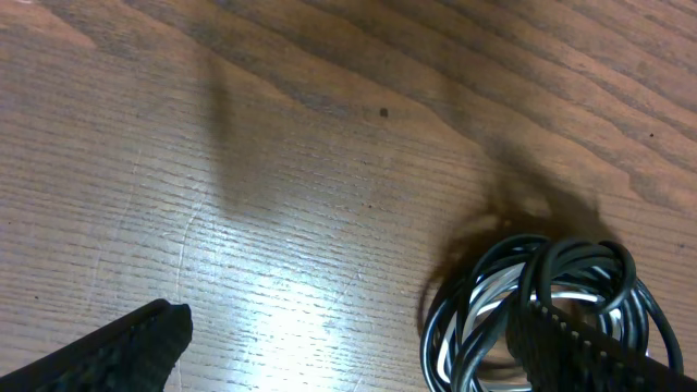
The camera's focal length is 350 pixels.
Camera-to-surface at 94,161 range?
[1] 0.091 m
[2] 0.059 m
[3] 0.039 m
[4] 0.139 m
4

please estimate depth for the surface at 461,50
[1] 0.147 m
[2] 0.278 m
1

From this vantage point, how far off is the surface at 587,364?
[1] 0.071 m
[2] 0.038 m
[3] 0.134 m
1

